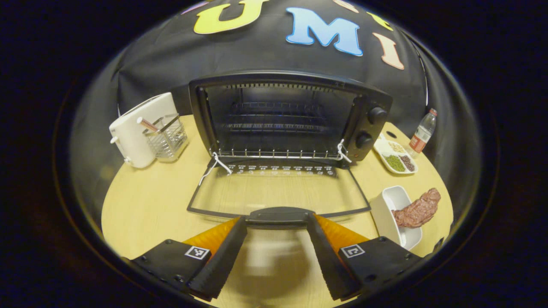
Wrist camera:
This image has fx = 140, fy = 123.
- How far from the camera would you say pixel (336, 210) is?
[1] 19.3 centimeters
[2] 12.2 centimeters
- 1
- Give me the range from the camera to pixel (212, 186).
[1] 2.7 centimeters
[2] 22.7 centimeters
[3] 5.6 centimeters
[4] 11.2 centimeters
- 2
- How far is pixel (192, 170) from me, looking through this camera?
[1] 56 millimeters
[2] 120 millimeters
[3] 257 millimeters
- 3
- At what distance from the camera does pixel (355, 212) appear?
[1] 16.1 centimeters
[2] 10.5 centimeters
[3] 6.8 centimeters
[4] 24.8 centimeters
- 1
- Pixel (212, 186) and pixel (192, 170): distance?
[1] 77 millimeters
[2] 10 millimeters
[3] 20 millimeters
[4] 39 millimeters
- 1
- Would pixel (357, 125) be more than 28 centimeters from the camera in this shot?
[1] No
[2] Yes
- 1
